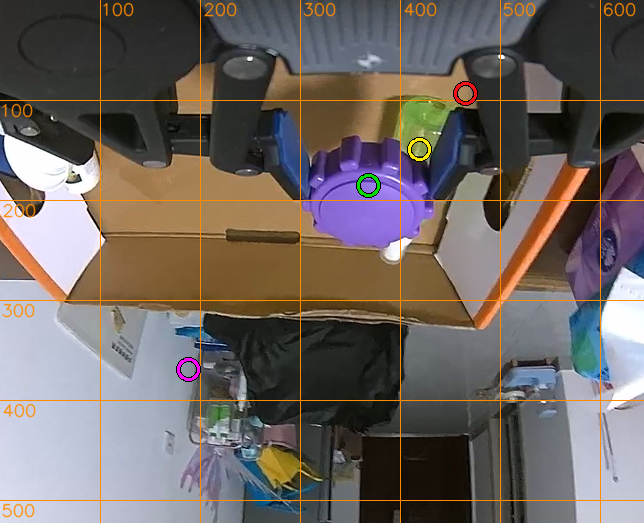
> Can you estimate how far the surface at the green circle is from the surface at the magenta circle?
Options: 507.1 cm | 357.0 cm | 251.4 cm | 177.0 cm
177.0 cm
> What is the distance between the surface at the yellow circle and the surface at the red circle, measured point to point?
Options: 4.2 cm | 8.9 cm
4.2 cm
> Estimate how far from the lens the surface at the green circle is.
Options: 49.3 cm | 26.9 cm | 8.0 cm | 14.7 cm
14.7 cm
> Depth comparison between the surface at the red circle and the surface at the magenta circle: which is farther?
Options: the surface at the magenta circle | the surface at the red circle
the surface at the magenta circle
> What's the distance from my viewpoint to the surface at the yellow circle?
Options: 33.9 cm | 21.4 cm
21.4 cm
